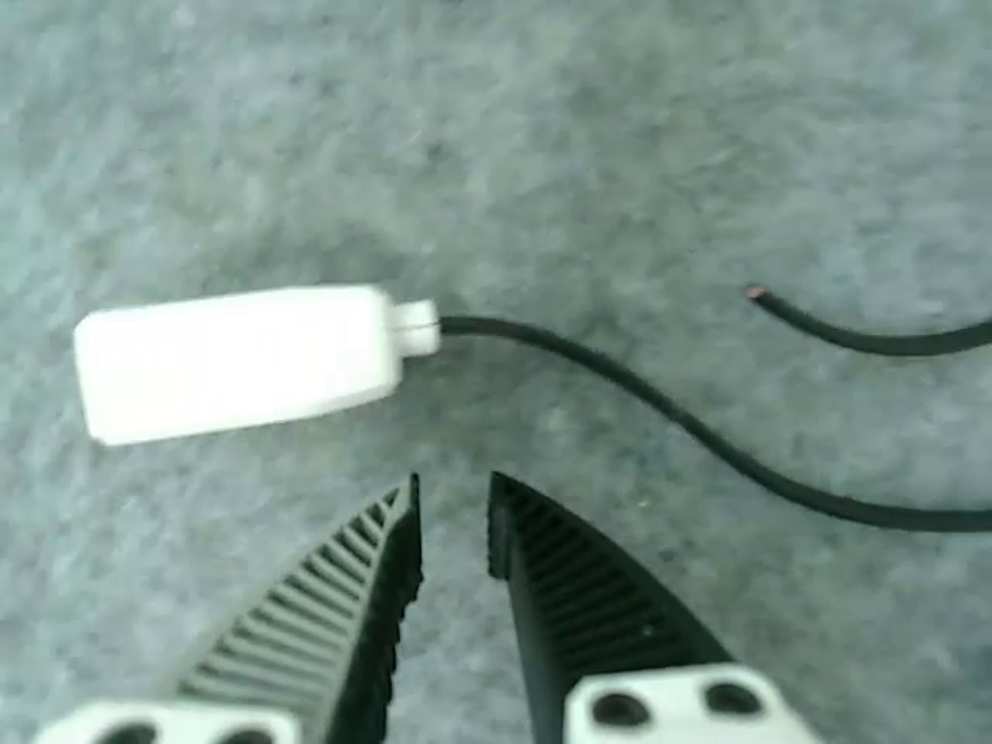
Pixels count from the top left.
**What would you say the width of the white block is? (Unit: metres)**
0.021 m

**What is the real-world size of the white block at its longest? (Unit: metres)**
0.059 m

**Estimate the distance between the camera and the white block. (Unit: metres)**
0.113 m

